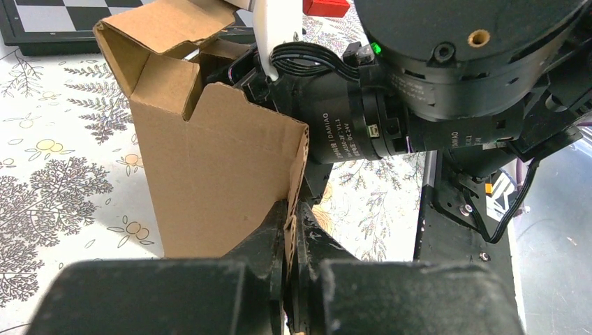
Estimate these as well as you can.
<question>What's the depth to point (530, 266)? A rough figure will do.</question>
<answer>Maybe 35 centimetres.</answer>
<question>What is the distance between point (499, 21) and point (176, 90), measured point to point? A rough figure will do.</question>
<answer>It's about 12 centimetres.</answer>
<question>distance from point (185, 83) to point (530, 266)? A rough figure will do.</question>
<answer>42 centimetres</answer>
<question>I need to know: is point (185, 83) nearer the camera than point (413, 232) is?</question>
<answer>Yes.</answer>
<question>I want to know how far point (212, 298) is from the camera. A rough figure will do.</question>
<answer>About 3 centimetres from the camera.</answer>
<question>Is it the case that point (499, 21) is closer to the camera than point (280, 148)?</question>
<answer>Yes.</answer>
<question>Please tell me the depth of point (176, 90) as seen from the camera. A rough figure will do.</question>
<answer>About 13 centimetres from the camera.</answer>
